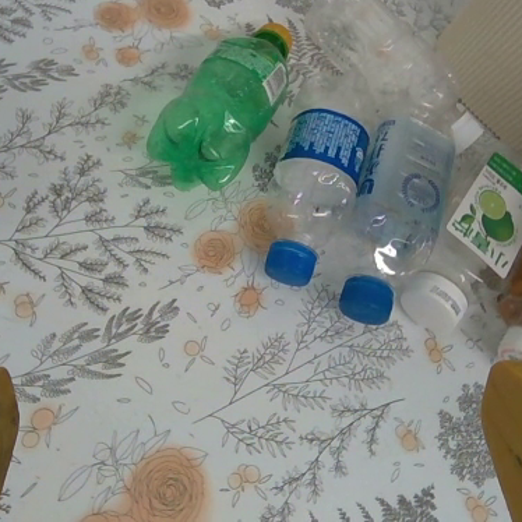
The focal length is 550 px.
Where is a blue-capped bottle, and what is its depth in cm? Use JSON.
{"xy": [314, 187], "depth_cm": 35.1}
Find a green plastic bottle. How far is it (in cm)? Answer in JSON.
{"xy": [205, 130], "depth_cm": 32.4}
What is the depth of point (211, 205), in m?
0.376
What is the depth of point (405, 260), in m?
0.357
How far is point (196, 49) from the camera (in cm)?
43.1
